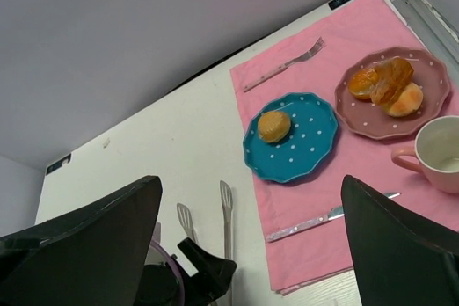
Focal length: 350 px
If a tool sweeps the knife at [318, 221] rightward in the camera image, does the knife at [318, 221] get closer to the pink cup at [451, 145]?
yes

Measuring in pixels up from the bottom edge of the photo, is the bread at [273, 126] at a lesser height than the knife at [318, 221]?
no

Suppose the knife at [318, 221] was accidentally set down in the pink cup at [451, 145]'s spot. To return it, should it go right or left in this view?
left

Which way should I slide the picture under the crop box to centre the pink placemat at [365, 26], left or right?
left

